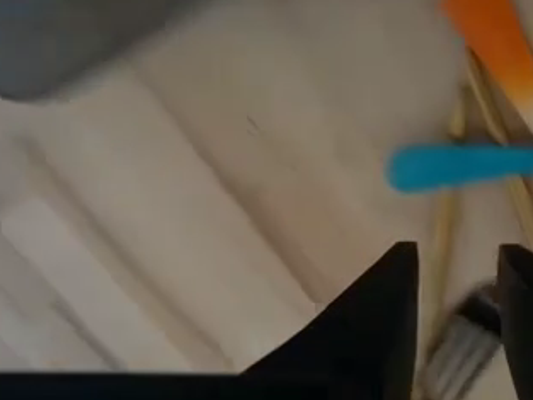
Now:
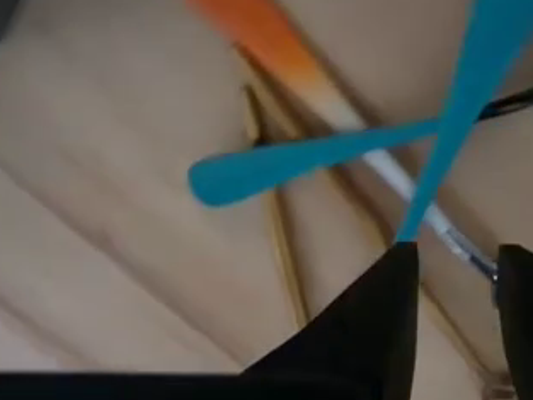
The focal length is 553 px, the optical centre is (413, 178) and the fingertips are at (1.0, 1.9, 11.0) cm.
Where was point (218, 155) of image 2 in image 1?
[422, 145]
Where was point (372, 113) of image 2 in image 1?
out of view
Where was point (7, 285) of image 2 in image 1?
[127, 227]
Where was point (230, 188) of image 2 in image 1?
[423, 177]
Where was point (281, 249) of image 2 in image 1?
[441, 238]
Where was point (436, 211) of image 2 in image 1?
out of view
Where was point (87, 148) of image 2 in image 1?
[275, 115]
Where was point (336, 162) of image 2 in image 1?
[529, 172]
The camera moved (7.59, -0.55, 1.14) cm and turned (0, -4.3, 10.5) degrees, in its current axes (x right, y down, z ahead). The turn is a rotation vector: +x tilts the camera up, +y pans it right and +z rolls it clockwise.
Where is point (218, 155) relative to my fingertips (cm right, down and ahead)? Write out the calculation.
Match in image 1: (422, 145)
Lens distortion: small
Without the rotation = (422, 145) rotated by (0, 4.3, -10.5) degrees = (457, 140)
Parallax in x = 457 - 218 = 239 px
Pixels from centre = 457 - 413 = 44 px
Depth = (focal length × move right - pixels from centre × move ahead) / parallax = (553 × 7.59 - 44 × 1.14) / 239 = (4197.27 - 50.16) / 239 = 4147.11 / 239 = 17.4 cm
Right of the camera = (x - centre x) × depth / focal length = (218 - 413) × 17.4 / 553 = -6.1 cm
Down from the camera = (y - centre y) × depth / focal length = (155 - 178) × 17.4 / 553 = -0.7 cm
Offset = (right, down, depth) - fingertips = (-6.1, -0.7, 17.4) - (1.0, 1.9, 11.0) = (-7.1, -2.6, 6.4) cm
Between the fingers? no
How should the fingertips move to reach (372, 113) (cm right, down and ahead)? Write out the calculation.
Match in image 1: out of view, so can't triangulate
Estimated depth ≈ 16.6 cm
Right of the camera = (x - centre x) × depth / focal length = (372 - 413) × 16.6 / 553 = -1.2 cm
Down from the camera = (y - centre y) × depth / focal length = (113 - 178) × 16.6 / 553 = -2.0 cm
Offset = (right, down, depth) - fingertips = (-1.2, -2.0, 16.6) - (1.0, 1.9, 11.0) = (-2.2, -3.9, 5.6) cm
Between the fingers? no
